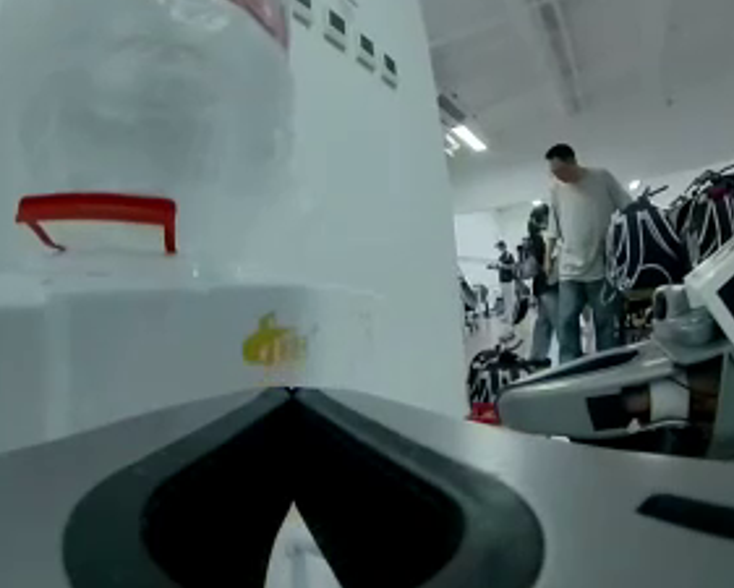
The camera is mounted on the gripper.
The point at <445, 312> sits 1264 mm from the camera.
Between the point at <301, 137> and the point at <398, 192>, the nearer to the camera turns out to be the point at <301, 137>.
Looking at the point at <231, 139> and the point at <432, 160>, the one further back is the point at <432, 160>.
The camera depth at the point at <390, 90> is 994 mm.
